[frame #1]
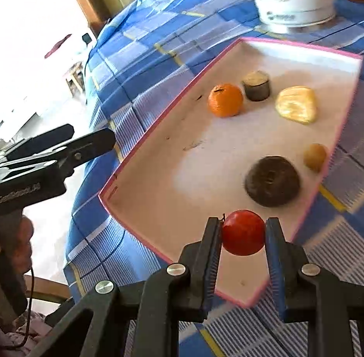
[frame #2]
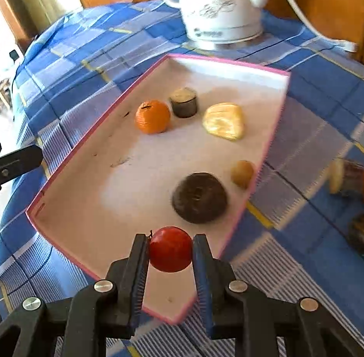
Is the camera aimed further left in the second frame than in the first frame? no
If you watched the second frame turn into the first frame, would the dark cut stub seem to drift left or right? right
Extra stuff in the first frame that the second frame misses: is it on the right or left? left
